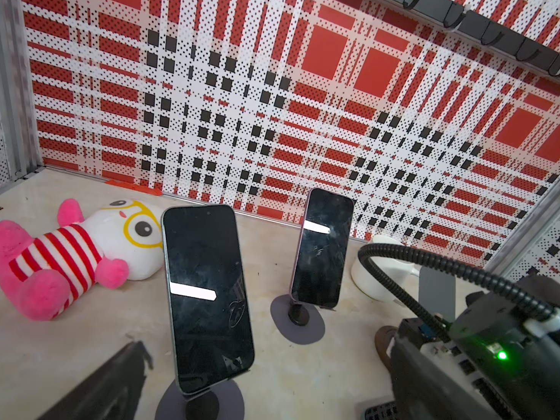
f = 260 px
Query: If the plush toy shifted slightly right in the frame, would the horizontal distance between the plush toy and the phone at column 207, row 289 shrink?
Options: no | yes
Result: yes
Query: Tapping the phone on its right side as the camera sees it: will that move the phone away from the plush toy?
Options: yes | no
Result: no
